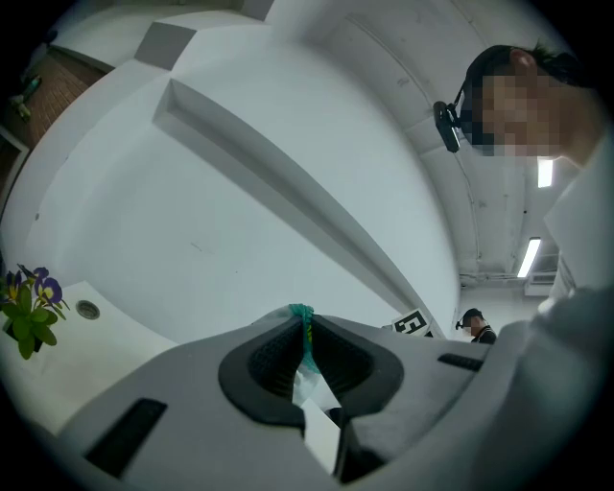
Input: What is the depth value of pixel (297, 244)? Reply in plain English.
Output: Looks like 25.6 inches.
Input: Give the depth of pixel (267, 143) relative to the camera. Reply in plain English.
Output: About 18.2 inches from the camera.
Input: Can you tell how far pixel (233, 320) is from the camera? Reply in plain English.
Output: The camera is 19.3 inches from pixel (233, 320).
Input: Which of these is closer to the viewer: pixel (359, 189) or pixel (203, 208)? Reply in plain English.
Output: Pixel (203, 208) is closest.
